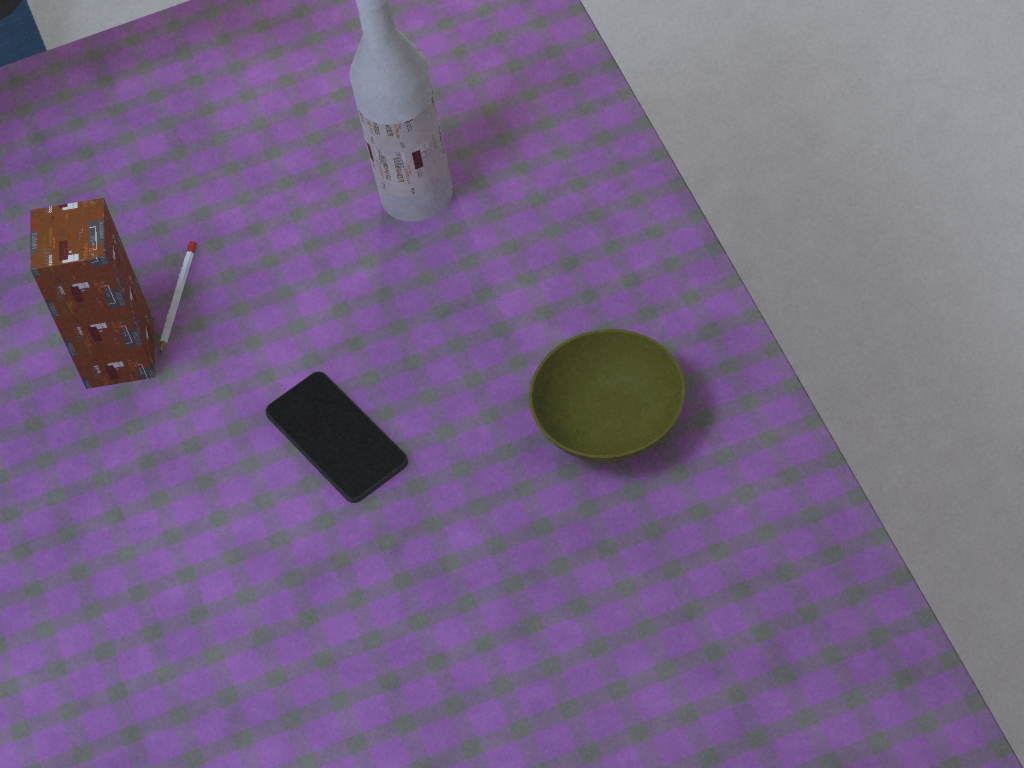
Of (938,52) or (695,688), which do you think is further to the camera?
(938,52)

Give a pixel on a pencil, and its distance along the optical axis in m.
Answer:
[177, 295], 2.295 m

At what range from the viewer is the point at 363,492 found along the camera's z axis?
83.98 inches

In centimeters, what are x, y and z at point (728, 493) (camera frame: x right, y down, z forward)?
(20.0, 10.1, 209.6)

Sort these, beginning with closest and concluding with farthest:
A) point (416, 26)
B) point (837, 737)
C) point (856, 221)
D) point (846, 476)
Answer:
1. point (837, 737)
2. point (846, 476)
3. point (416, 26)
4. point (856, 221)

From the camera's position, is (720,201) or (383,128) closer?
(383,128)

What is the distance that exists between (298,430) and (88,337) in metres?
0.22

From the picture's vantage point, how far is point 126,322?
7.125 feet

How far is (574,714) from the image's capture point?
6.511 ft

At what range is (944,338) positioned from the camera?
323.7 cm

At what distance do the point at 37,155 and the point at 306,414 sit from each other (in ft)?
1.58

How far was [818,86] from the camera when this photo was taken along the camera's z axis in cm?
353.6

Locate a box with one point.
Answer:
(92,292)

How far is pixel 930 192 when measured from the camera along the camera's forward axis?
11.125ft

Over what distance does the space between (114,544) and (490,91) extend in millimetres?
644

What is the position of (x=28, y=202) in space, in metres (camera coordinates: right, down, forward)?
(-0.512, -0.192, 2.401)

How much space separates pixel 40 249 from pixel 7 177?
351 mm

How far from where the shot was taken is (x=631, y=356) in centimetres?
216.9

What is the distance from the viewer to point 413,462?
215.6 cm
